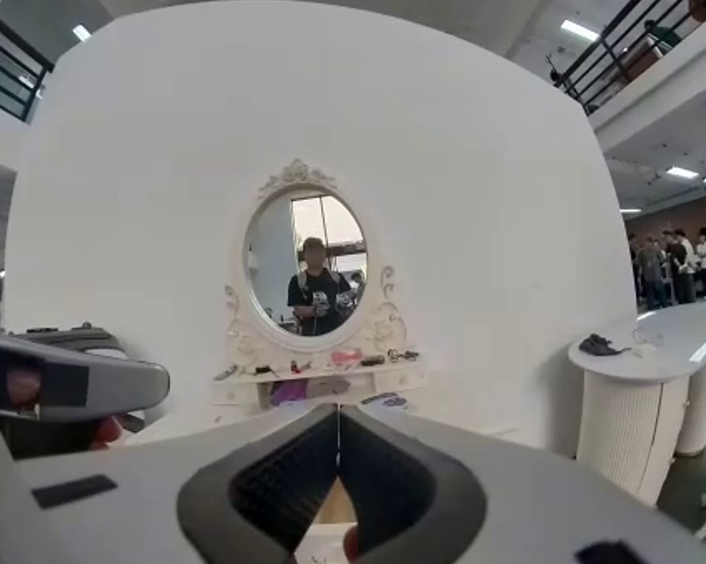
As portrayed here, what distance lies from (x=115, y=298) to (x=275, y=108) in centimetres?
104.4

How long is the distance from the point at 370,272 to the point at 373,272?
0.039 feet

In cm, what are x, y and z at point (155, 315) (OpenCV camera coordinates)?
(-76.6, 13.0, 81.1)

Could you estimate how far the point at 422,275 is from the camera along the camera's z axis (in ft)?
2.950

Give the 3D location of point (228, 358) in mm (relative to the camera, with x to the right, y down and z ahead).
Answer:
(-451, 281, 832)

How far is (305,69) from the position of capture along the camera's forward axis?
0.937 metres

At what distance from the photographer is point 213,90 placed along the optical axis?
0.887m

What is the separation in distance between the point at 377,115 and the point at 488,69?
0.776m

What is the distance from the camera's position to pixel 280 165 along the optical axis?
2.911 ft

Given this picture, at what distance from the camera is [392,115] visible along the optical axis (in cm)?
94.2

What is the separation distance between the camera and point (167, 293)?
0.821m

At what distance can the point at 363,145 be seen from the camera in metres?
0.919

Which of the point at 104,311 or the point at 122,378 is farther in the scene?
the point at 104,311

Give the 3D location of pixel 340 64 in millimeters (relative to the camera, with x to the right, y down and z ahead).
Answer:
(-42, -1012, 954)

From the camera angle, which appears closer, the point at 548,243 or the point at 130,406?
the point at 130,406

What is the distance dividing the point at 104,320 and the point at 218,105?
1063 millimetres

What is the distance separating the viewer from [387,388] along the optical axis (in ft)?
2.449

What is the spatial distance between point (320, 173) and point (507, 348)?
99.0 cm

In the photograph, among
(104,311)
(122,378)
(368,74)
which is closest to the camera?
(122,378)

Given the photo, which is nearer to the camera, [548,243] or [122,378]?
[122,378]

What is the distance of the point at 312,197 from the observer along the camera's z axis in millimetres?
917

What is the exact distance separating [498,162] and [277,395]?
1.264m

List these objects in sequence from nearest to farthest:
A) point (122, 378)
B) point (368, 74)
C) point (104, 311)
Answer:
1. point (122, 378)
2. point (104, 311)
3. point (368, 74)
